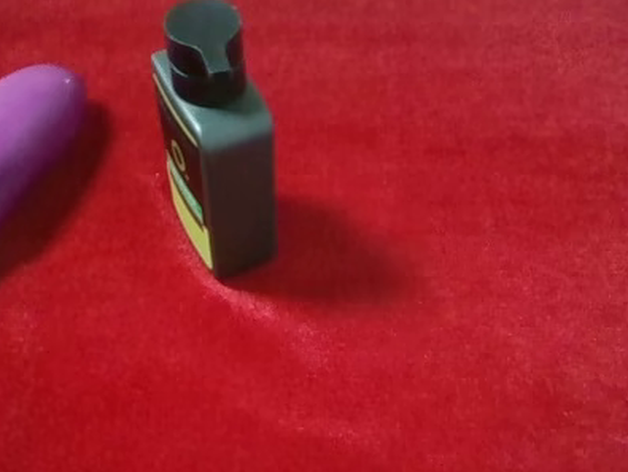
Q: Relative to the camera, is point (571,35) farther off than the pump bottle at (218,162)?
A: yes
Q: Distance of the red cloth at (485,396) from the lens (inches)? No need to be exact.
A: 16
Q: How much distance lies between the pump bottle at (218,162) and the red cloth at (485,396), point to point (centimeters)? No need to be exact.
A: 15
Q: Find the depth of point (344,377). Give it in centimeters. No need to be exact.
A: 42
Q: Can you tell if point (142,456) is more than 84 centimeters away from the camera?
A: no
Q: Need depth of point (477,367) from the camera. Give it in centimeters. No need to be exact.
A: 43
